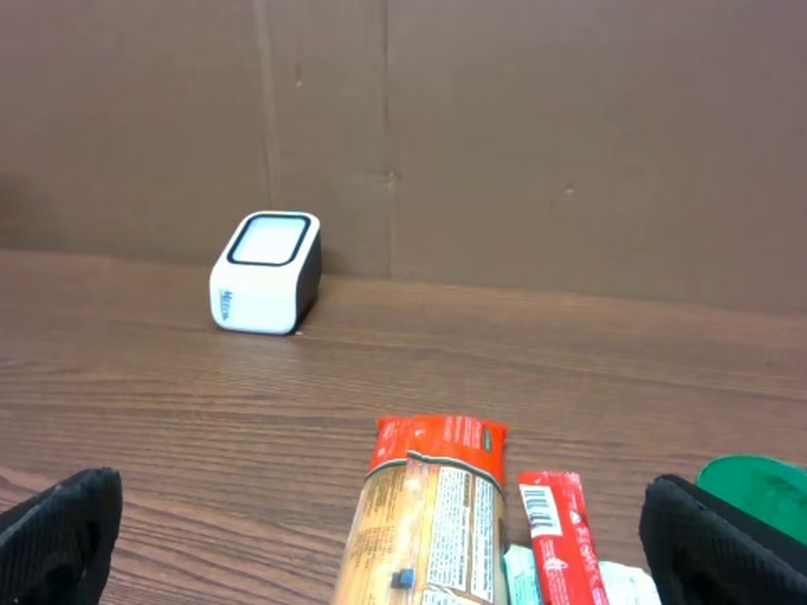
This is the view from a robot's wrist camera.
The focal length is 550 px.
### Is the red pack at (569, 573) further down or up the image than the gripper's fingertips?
Down

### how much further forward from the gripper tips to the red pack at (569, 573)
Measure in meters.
Around 0.098 meters

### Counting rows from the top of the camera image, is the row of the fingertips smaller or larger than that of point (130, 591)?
Smaller

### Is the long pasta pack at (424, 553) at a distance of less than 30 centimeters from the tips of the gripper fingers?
Yes

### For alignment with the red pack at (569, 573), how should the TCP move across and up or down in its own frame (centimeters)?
8.2 centimeters to the right, then 14.0 centimeters down

